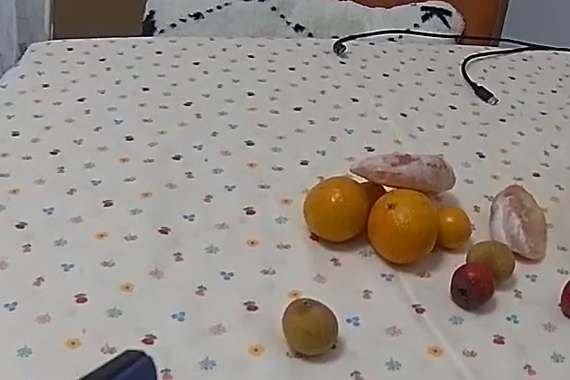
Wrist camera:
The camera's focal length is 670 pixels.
Hey, how wide's the yellow fruit at [401, 218]? (in centimeters) A rough figure will do. 4cm
How far into the scene is the yellow fruit at [401, 218], counting from the camera? (in centimeters) A rough figure will do. 37cm
